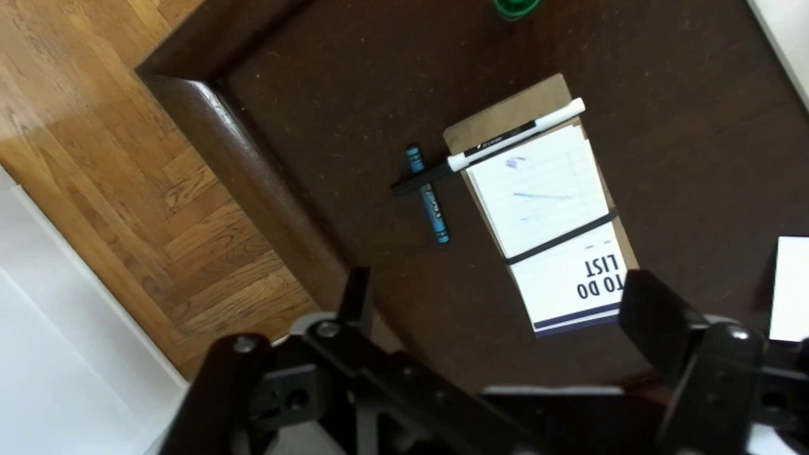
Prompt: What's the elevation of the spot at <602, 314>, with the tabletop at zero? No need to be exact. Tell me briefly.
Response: It's 3 cm up.

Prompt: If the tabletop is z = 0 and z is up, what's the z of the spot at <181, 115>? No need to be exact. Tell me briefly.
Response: Its height is 3 cm.

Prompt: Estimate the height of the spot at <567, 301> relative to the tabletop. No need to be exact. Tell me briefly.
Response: It's 3 cm up.

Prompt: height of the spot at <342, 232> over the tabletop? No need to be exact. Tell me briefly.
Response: It's 0 cm up.

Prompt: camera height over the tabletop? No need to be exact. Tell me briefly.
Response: The camera is at 32 cm.

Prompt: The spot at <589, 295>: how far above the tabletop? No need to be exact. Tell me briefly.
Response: It's 3 cm up.

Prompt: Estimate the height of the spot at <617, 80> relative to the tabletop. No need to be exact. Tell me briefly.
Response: It's 0 cm up.

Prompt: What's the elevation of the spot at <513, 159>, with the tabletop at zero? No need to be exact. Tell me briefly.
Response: Its height is 2 cm.

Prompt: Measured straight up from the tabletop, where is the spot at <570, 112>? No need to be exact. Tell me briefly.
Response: Its height is 2 cm.

